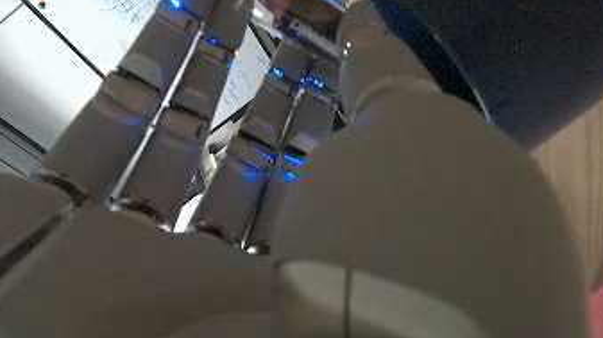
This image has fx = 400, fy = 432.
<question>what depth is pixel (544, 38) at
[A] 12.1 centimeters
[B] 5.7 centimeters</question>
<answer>[A]</answer>
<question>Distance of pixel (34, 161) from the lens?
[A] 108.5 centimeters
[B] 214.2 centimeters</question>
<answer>[B]</answer>
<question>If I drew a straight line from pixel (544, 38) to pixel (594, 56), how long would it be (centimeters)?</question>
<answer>2.0 centimeters</answer>
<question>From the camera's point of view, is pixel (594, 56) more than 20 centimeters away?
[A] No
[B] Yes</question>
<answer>[A]</answer>
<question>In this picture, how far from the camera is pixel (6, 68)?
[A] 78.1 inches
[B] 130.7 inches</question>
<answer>[A]</answer>
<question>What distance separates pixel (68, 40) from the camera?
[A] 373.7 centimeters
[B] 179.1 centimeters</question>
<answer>[B]</answer>
